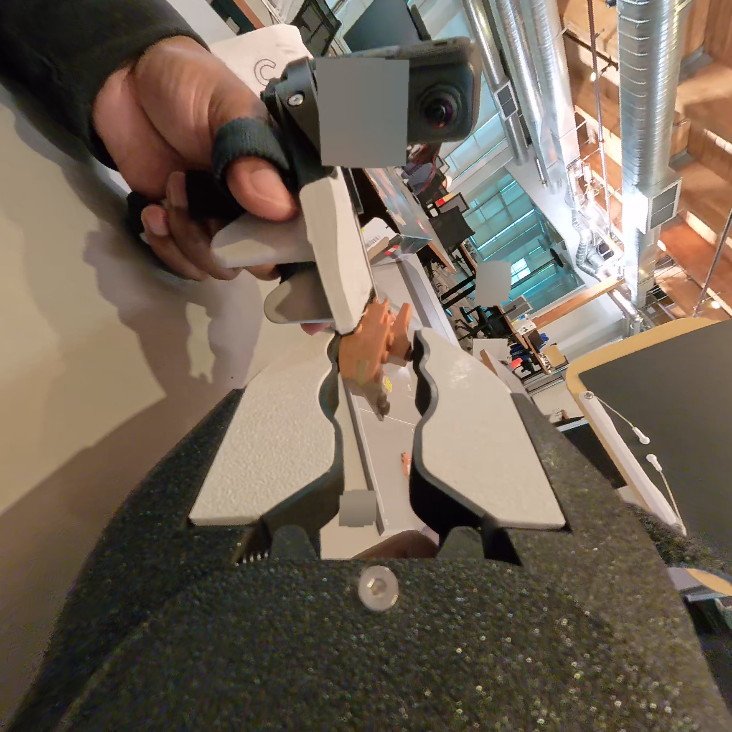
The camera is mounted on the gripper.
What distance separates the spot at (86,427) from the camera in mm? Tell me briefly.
Somewhere near 132 millimetres.
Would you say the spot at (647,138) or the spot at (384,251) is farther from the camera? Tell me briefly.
The more distant is the spot at (647,138).
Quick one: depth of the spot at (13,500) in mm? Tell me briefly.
Close to 108 millimetres.
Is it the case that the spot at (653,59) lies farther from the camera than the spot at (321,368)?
Yes.
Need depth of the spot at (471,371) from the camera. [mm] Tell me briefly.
Around 101 millimetres.
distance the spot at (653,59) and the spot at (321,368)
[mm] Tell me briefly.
roughly 3836 millimetres
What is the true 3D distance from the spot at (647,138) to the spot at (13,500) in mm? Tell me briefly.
About 4435 millimetres.
